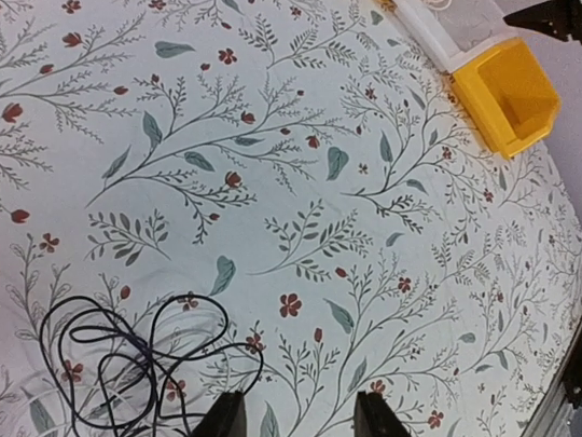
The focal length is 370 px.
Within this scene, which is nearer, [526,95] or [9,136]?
[9,136]

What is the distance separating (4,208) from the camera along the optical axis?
17.8 cm

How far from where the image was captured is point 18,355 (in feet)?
0.525

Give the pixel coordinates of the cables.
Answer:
[132,370]

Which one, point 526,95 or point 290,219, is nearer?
point 290,219

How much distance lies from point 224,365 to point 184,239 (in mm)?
82

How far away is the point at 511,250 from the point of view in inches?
14.67

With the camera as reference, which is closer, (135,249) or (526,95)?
(135,249)

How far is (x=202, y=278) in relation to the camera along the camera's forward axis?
222mm

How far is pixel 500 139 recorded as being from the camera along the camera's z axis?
37.2 centimetres

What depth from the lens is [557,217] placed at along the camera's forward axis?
461 mm

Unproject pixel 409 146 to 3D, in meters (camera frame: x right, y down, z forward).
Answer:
(0.114, -0.070, 0.340)

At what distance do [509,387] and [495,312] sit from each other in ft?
0.286

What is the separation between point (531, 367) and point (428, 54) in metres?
0.399

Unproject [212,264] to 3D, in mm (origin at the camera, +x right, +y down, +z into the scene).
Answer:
(-49, 29, 227)

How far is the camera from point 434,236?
31.9 cm

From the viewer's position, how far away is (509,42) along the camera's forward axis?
1.252 feet

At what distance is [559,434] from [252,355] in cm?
44.6
